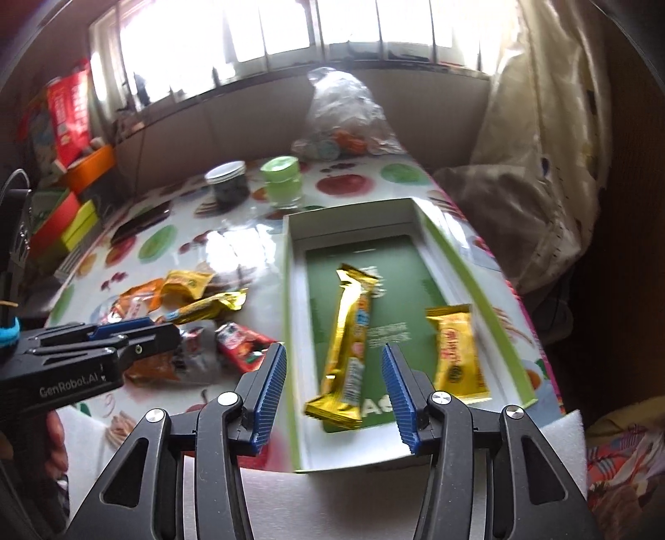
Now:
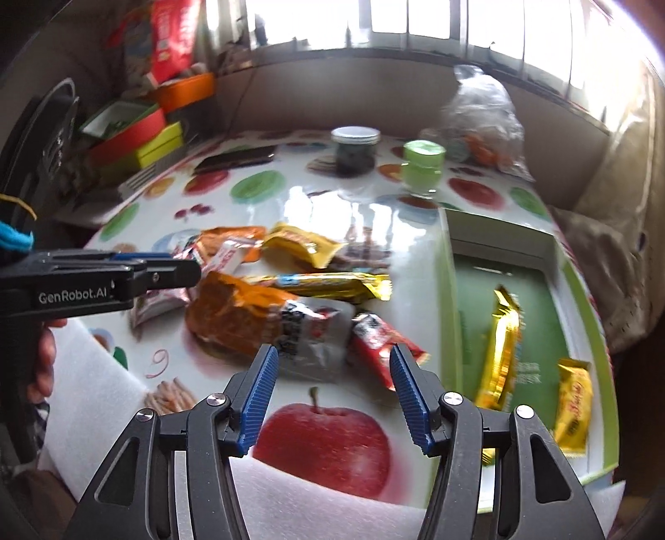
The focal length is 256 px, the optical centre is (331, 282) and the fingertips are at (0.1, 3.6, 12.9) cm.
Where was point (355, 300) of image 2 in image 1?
[219, 316]
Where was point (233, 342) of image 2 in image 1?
[149, 372]
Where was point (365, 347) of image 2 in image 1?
[226, 349]
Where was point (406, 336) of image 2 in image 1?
[261, 333]
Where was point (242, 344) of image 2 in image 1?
[154, 371]
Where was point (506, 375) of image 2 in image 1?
[348, 342]
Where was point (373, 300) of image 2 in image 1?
[232, 311]
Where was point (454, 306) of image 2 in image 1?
[293, 297]
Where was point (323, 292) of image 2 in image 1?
[197, 317]
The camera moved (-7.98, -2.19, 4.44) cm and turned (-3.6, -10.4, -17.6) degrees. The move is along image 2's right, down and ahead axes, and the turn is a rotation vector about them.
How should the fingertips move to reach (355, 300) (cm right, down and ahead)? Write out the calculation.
In image 1: (219, 316)
Lens distortion: too large to triangulate
Depth by eye ≈ 18.6 cm
Right of the camera = (x - centre x) · depth / focal length = (355 - 331) · 18.6 / 256 = 1.7 cm
Down from the camera = (y - centre y) · depth / focal length = (300 - 282) · 18.6 / 256 = 1.3 cm
From the fingertips = (right, down, depth) - fingertips = (1.7, 1.3, 18.6) - (0.1, 3.6, 12.9) = (1.6, -2.3, 5.7) cm
Between the fingers? no
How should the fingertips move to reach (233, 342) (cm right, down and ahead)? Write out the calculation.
In image 1: (149, 372)
Lens distortion: too large to triangulate
Depth by eye ≈ 17.2 cm
Right of the camera ≈ -7.1 cm
Down from the camera ≈ 4.3 cm
From the fingertips = (right, down, depth) - fingertips = (-7.1, 4.3, 17.2) - (0.1, 3.6, 12.9) = (-7.2, 0.7, 4.3) cm
Between the fingers? no
